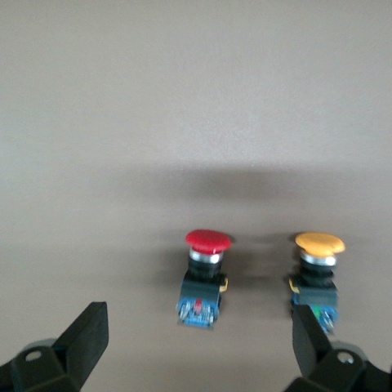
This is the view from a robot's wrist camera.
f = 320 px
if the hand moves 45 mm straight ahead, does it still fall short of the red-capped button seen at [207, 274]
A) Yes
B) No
A

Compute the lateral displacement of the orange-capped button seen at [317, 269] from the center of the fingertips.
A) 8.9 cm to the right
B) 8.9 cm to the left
A

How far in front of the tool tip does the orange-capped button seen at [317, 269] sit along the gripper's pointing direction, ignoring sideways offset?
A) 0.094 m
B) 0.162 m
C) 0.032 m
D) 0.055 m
A

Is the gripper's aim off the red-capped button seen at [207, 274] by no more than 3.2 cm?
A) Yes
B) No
A

